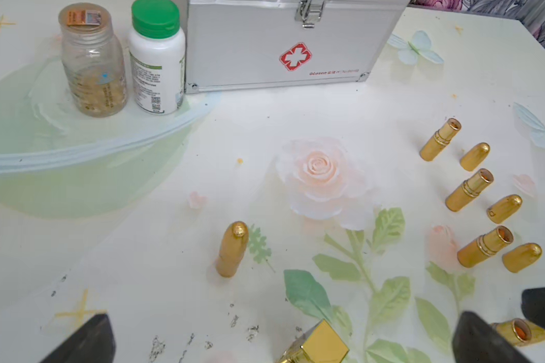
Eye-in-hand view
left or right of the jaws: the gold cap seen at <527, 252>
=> It's right for the gold cap seen at <527, 252>.
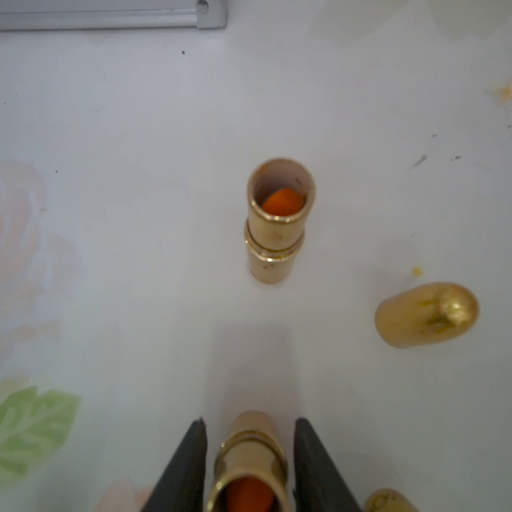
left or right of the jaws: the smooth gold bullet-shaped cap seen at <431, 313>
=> It's right for the smooth gold bullet-shaped cap seen at <431, 313>.
